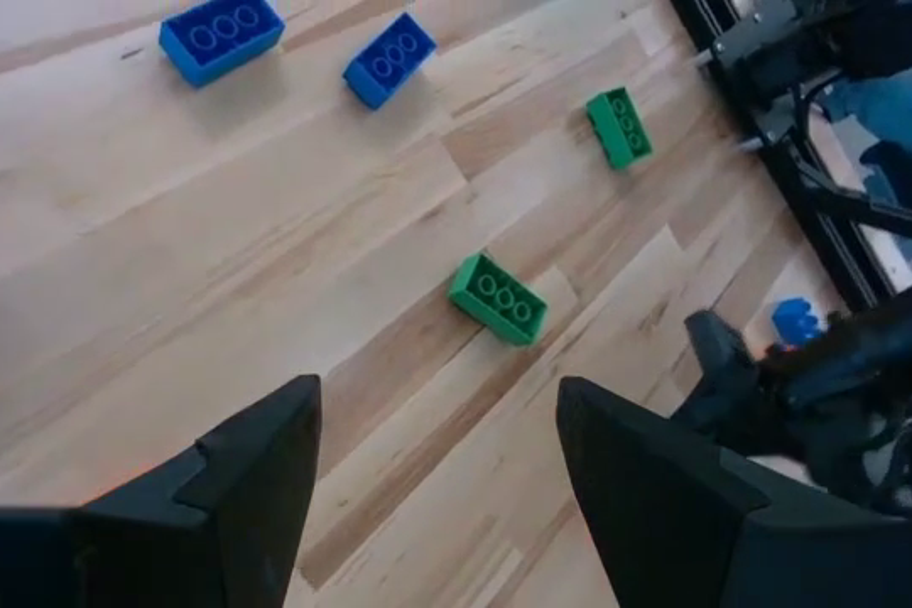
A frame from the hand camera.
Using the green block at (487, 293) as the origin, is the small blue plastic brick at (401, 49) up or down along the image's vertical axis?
up

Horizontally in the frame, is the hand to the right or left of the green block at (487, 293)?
left

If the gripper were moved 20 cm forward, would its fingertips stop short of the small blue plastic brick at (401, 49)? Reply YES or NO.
YES

